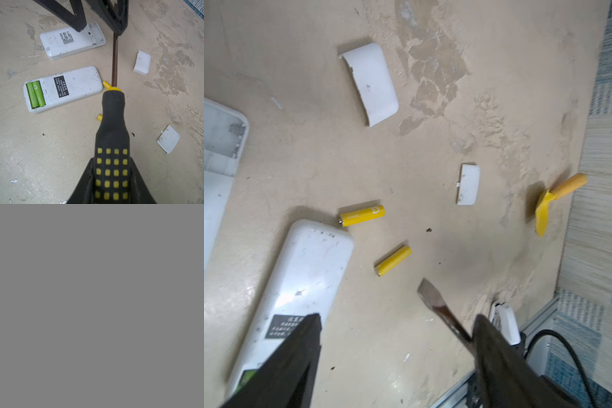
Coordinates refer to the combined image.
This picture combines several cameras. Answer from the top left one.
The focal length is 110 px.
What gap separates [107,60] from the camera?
260mm

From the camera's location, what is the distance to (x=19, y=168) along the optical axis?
0.19 meters

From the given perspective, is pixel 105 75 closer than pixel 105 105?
No

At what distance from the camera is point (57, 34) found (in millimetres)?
237

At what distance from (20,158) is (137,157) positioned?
199mm

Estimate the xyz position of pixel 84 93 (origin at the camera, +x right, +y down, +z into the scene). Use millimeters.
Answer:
(-32, -14, 216)

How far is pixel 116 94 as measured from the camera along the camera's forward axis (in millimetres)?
89

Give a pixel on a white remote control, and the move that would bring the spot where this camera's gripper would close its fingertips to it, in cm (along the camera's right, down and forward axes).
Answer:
[73, 88], offset (-5.8, -7.2, 11.9)

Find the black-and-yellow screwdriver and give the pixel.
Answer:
(112,123)

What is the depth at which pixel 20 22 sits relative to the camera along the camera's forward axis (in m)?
0.25

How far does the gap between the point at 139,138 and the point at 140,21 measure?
0.951 feet

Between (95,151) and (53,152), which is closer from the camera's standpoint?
(95,151)

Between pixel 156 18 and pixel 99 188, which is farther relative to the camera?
pixel 156 18

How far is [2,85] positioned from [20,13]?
156mm

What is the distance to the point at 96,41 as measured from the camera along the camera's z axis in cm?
25.7

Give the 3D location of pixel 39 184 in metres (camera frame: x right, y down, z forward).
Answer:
(-0.096, 0.120, 0.188)

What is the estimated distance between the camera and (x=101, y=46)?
0.27 m

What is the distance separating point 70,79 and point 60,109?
55mm

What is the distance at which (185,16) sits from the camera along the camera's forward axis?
1.129 feet
